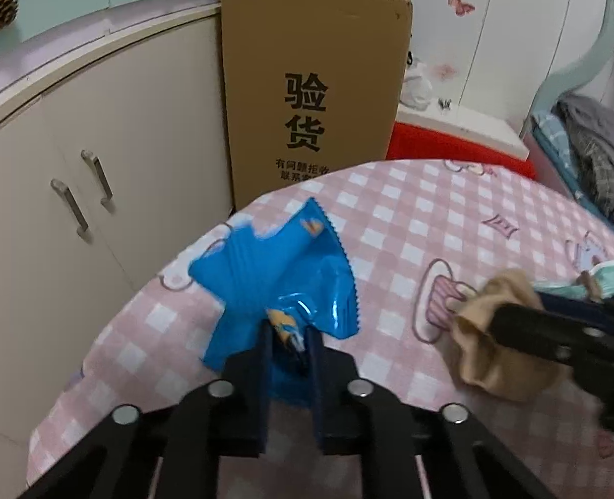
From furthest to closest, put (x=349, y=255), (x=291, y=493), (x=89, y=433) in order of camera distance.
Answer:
(x=349, y=255) → (x=291, y=493) → (x=89, y=433)

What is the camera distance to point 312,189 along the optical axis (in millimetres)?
199

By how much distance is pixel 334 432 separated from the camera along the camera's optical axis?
6.4cm

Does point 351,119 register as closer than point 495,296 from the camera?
No

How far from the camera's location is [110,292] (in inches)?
18.88

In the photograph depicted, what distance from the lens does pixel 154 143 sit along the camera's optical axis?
522 mm

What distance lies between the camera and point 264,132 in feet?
2.617

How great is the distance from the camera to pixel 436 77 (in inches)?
46.50

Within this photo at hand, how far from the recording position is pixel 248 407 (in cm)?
7.2

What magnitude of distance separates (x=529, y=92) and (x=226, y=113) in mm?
1389

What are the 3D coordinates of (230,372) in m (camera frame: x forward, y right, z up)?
(0.086, -0.023, -0.037)

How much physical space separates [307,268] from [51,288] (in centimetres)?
42.3

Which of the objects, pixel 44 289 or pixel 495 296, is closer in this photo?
pixel 495 296

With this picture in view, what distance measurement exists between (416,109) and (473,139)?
260 mm

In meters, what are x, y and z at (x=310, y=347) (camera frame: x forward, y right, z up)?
(0.100, 0.002, -0.033)

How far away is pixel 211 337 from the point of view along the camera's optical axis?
0.396 feet

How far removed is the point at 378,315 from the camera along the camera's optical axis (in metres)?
0.144

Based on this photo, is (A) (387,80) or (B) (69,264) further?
(A) (387,80)

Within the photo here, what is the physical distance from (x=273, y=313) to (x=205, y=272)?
0.034 m

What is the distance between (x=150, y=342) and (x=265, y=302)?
0.196 ft

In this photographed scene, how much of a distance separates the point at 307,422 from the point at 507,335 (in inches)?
3.40

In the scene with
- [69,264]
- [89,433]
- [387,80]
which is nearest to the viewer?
[89,433]

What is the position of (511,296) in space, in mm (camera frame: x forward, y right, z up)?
(122, 97, -22)
